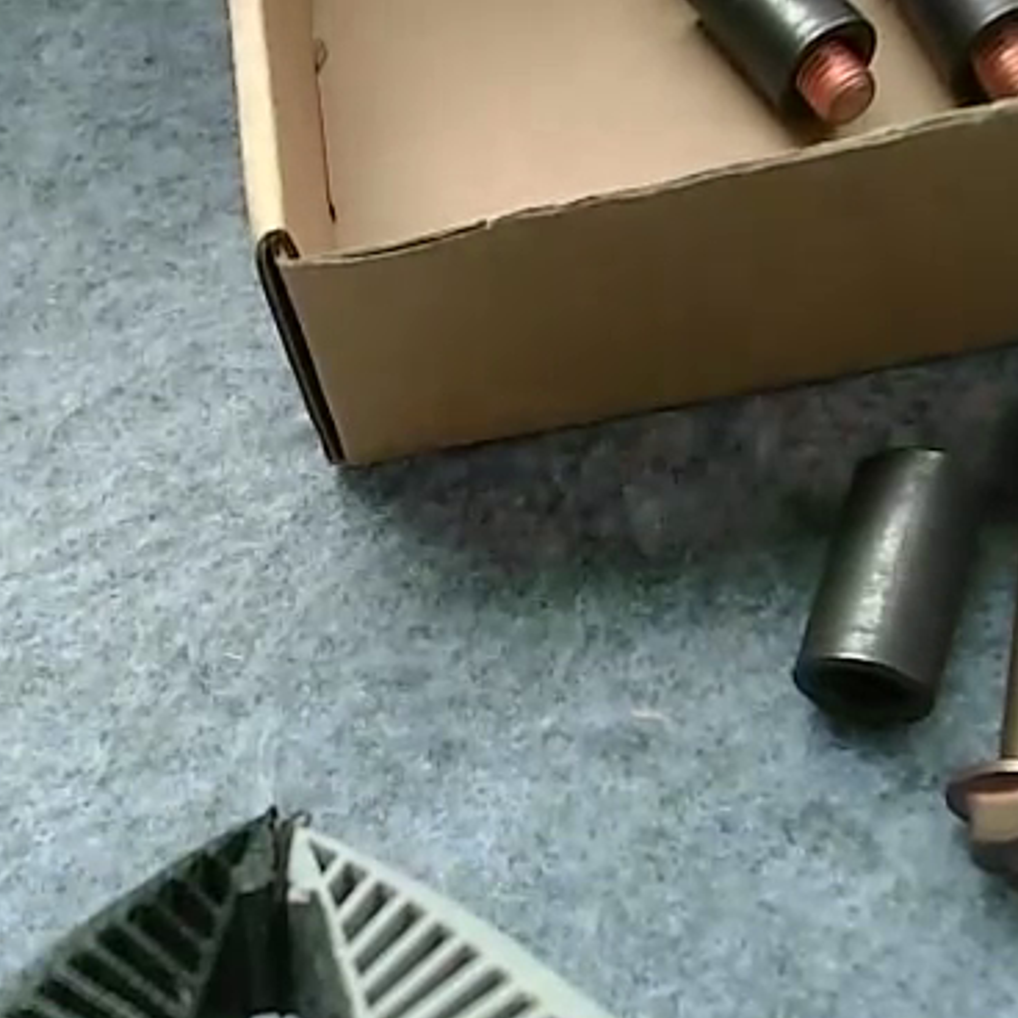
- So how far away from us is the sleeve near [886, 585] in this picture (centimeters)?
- 16.3cm
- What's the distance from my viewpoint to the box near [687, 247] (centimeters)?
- 16.4cm
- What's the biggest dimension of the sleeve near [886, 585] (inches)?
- 1.5in
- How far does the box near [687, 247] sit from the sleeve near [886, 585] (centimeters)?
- 5.1cm
